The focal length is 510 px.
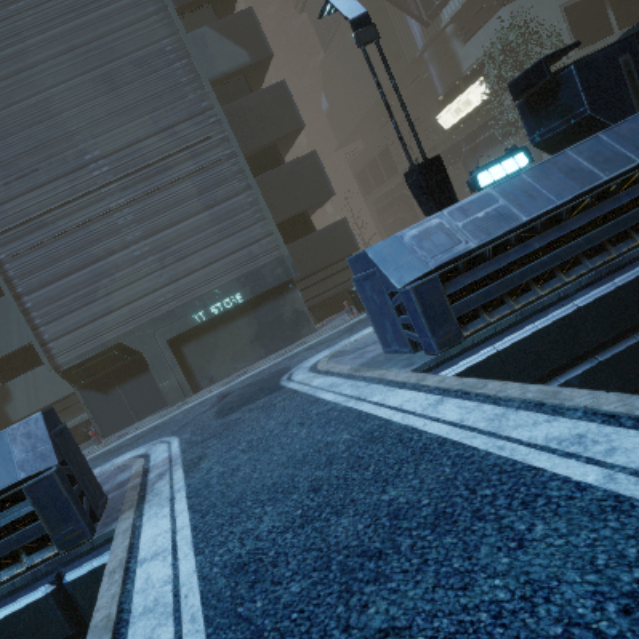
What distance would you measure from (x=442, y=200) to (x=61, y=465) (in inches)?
348

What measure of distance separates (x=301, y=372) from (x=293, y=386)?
1377 mm

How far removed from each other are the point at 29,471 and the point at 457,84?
37.6 m

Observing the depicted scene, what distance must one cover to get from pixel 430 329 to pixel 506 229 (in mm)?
2076

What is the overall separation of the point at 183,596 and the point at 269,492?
176cm

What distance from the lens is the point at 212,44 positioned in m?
21.6

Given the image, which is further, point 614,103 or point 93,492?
point 614,103

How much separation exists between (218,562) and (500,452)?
2.70 m

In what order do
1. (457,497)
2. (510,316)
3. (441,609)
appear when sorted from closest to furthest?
1. (441,609)
2. (457,497)
3. (510,316)

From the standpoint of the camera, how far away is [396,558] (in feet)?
11.6

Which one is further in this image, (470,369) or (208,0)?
(208,0)

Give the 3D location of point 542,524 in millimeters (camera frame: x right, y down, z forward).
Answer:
(1379, 1308, 3313)

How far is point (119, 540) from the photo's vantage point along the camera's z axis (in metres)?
6.15

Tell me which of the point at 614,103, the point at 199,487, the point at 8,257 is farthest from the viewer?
the point at 8,257

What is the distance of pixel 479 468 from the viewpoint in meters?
4.34

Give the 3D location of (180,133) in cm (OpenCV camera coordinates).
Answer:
(-486, -623, 1803)

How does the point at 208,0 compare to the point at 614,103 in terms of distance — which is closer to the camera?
the point at 614,103

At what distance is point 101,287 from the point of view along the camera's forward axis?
1691 centimetres

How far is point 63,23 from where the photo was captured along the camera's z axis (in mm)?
17108

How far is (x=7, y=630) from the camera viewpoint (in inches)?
234

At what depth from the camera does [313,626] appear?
3.11 meters

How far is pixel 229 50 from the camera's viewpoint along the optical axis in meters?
21.8

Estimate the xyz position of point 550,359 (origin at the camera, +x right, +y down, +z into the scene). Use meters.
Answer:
(3.50, 0.70, 8.56)
